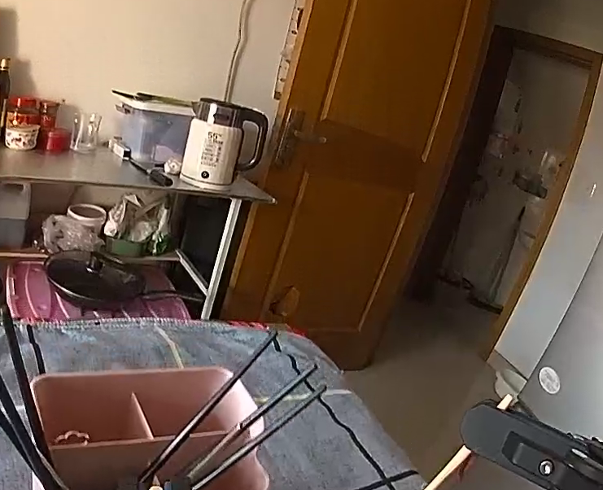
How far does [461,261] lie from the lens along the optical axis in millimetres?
3741

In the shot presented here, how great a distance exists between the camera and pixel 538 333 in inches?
105.80

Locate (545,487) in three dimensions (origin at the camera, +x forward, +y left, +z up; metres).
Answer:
(0.149, -0.093, -0.076)

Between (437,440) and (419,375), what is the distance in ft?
1.639

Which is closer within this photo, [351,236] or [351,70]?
[351,70]

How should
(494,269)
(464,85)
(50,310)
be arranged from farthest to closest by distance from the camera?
(494,269)
(464,85)
(50,310)

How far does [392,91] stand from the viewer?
1.657m

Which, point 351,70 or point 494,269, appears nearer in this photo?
point 351,70

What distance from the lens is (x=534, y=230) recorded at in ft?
12.610

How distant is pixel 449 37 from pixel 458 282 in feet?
7.874

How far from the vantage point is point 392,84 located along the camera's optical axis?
164.6 cm

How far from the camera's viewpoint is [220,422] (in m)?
0.345

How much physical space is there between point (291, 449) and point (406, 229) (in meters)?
1.564

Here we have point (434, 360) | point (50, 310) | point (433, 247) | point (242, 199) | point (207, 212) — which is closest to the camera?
point (50, 310)

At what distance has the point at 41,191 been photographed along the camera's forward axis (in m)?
1.460

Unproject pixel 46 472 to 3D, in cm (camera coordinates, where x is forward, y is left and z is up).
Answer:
(21.0, 12.7, -11.4)

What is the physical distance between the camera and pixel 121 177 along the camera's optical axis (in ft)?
4.093

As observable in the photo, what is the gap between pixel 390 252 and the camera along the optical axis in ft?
6.511

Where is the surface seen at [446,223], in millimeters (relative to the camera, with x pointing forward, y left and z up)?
(3423, -1021, 186)

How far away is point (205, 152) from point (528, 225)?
3.377 metres

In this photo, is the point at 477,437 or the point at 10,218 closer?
the point at 477,437

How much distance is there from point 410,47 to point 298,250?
2.716 feet

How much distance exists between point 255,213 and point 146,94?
496 mm
